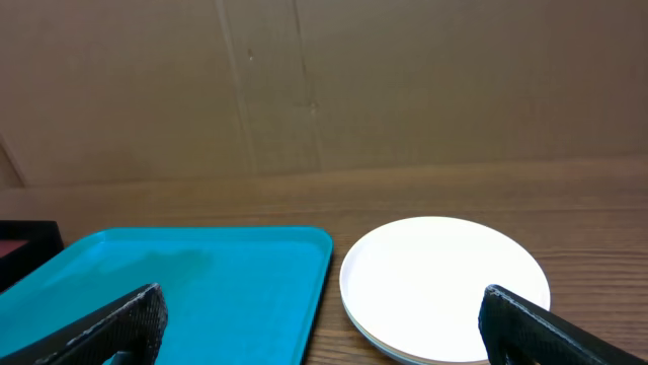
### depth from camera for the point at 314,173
64.8 cm.

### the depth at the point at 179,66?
63.0 cm.

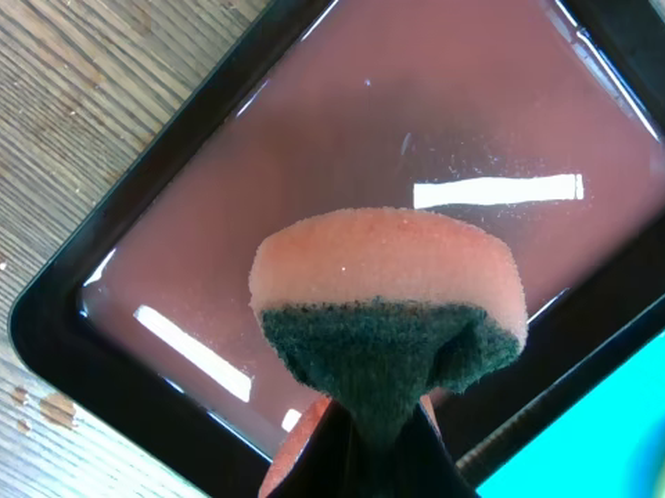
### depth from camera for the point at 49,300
20.6 cm.

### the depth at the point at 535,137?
19.5 cm.

